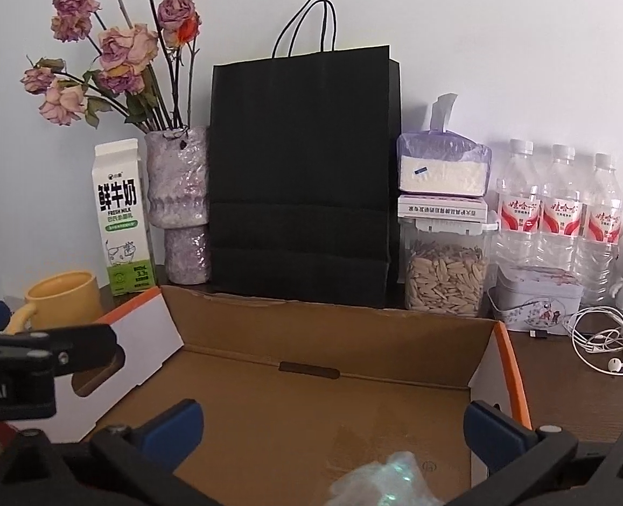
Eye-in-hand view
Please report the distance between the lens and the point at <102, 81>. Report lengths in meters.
0.455 m

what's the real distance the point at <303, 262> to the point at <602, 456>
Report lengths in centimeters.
46.6 cm

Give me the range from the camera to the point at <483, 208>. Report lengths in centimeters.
39.2 cm

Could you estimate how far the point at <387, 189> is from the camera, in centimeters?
45.5 cm

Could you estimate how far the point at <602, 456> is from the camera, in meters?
0.064 m

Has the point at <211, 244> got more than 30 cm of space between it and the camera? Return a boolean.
true

